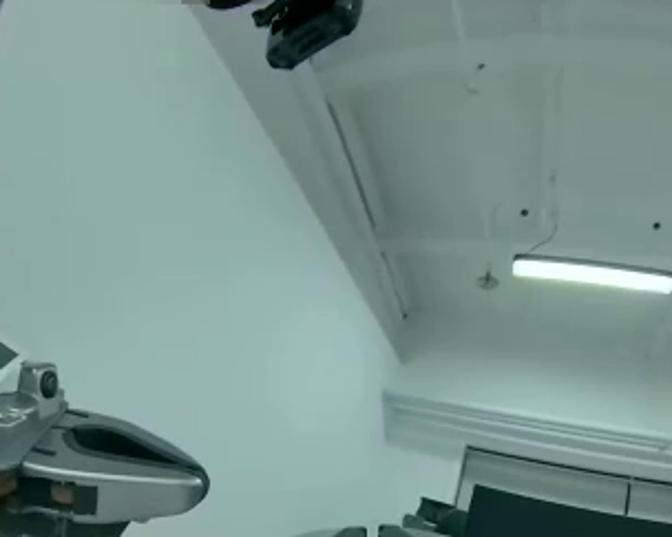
> Camera-to-pixel (284, 109) range?
A. 7 ft
B. 14 ft
C. 4 ft
A
> Give the depth of pixel (359, 235) relative to the camera.
A. 10 ft
B. 40 ft
C. 25 ft
D. 16 ft
A
> Find the distance between pixel (376, 248) and the camera.
A. 11 ft
B. 22 ft
A
> Need depth of pixel (664, 367) from the camera.
A. 5 ft
B. 7 ft
B
> What is the distance between the camera and pixel (436, 193)?
A. 14 ft
B. 9 ft
C. 6 ft
B
> If I'm looking through this camera, how far away is pixel (365, 416)?
A. 2 ft
B. 5 ft
C. 16 ft
D. 9 ft
D
